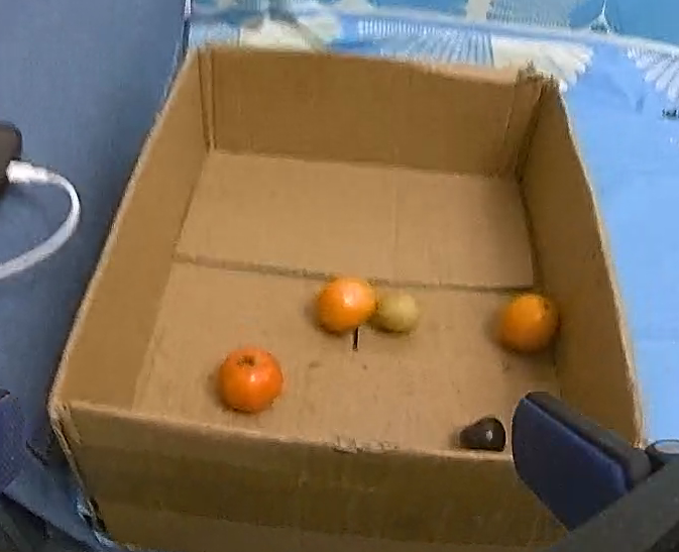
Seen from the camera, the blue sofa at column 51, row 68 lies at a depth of 500 millimetres.
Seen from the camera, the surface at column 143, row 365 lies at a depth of 473 millimetres.
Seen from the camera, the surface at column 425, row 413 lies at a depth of 464 millimetres.
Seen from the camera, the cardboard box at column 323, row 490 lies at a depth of 349 millimetres.
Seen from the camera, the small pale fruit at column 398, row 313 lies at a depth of 499 millimetres.
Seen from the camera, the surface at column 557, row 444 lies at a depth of 119 millimetres.
